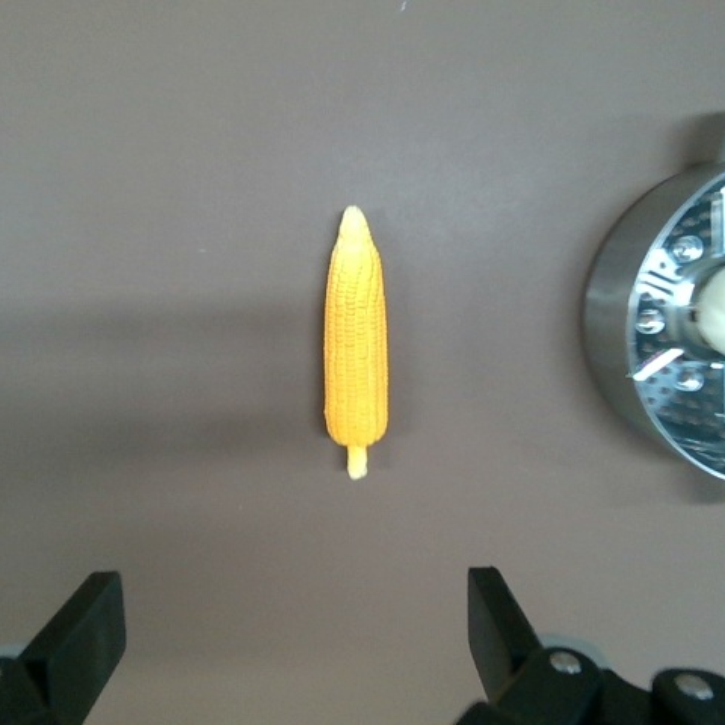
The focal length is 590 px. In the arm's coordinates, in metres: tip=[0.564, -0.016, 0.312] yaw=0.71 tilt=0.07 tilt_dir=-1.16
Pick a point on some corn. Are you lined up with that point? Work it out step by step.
Corn: at (357, 366)
Where the gripper would land: (325, 380)
Error right in the image ≈ 0.022 m
Error up in the image ≈ 0.012 m
Image right, in the arm's axes = (cos(yaw), sin(yaw)) = (cos(0.71), sin(0.71)) = (0.758, 0.652)
Image up, in the arm's axes = (-sin(yaw), cos(yaw)) = (-0.652, 0.758)
Move = error right · image right + error up · image up = 0.022 · (0.758, 0.652) + 0.012 · (-0.652, 0.758) = (0.009, 0.023) m
Goal = tip + move = (0.564, -0.016) + (0.009, 0.023) = (0.573, 0.007) m
Distance to move = √(0.009² + 0.023²) = 0.025 m
Lined up (within 0.02 m)? 0.025 ≥ 0.02, so no
